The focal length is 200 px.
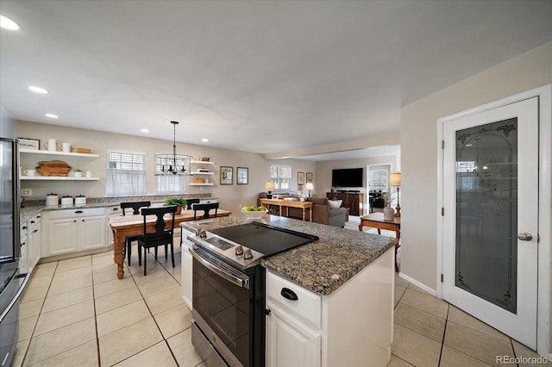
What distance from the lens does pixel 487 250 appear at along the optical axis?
1953 mm

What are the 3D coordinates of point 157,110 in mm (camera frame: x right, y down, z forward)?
(-1832, -1126, 3055)

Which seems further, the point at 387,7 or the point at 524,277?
the point at 524,277

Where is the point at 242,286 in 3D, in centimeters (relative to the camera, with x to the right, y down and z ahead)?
(-17, 54, 104)

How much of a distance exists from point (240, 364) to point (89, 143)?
5.14m

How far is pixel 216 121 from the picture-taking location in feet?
11.9

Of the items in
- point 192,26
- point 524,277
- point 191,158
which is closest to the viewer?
point 192,26

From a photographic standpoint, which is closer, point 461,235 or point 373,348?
point 373,348

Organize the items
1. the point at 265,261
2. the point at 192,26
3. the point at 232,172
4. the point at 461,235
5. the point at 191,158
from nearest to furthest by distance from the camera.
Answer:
1. the point at 265,261
2. the point at 192,26
3. the point at 461,235
4. the point at 191,158
5. the point at 232,172

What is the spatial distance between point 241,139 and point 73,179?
3487 mm

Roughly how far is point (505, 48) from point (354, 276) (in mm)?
2246

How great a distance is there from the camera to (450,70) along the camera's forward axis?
75.6 inches

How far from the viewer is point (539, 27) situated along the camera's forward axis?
4.60 ft

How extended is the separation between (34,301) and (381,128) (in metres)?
5.71

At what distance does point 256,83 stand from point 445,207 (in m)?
2.57

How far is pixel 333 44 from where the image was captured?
5.16ft

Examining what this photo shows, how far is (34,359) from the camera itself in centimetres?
150

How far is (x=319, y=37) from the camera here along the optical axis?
4.90 feet

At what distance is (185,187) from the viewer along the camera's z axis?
5.63m

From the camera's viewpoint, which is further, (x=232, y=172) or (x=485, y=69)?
(x=232, y=172)

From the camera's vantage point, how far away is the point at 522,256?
1.69 metres

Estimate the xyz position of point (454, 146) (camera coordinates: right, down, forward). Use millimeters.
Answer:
(1967, -405, 2184)

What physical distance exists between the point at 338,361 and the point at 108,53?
270 centimetres
